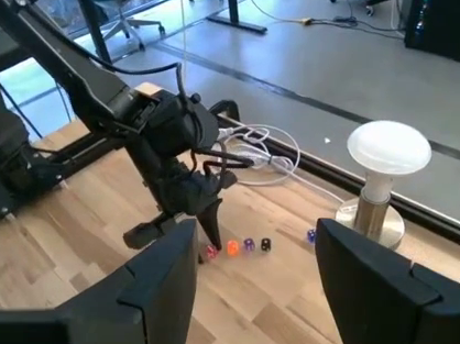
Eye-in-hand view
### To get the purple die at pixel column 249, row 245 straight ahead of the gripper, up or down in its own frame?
down

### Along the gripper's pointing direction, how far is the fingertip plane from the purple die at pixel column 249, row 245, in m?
0.371

